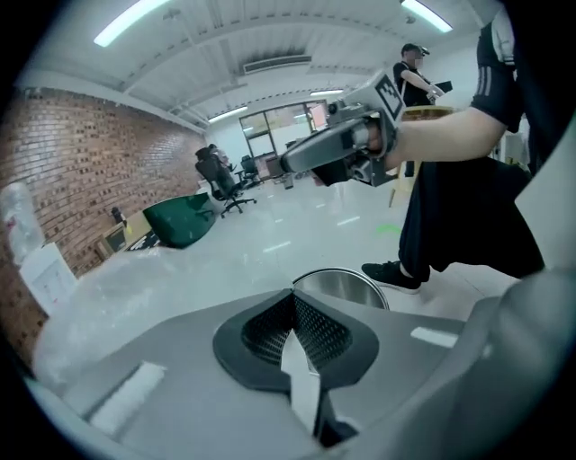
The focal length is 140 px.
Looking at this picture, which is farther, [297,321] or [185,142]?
[185,142]

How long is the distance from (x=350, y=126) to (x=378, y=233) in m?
0.908

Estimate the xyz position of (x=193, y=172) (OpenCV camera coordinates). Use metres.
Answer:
(-2.340, -1.291, 2.760)

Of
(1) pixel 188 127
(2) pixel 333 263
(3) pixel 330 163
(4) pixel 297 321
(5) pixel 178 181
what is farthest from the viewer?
(1) pixel 188 127

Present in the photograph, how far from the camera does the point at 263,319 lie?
7.3 centimetres

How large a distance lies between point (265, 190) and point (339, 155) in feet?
10.718

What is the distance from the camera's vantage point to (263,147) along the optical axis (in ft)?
13.568

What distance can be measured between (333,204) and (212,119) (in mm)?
4525

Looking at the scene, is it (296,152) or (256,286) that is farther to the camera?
(256,286)

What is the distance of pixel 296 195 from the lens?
83.10 inches

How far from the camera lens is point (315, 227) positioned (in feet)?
3.702

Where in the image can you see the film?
(135, 296)

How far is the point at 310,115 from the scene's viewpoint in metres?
3.830

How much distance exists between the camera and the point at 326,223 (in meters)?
1.142

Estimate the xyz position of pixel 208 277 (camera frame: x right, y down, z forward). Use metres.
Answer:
(-0.626, 0.395, 0.918)

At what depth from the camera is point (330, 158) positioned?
13.9cm

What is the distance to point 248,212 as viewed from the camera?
202.3cm

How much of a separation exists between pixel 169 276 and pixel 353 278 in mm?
1589
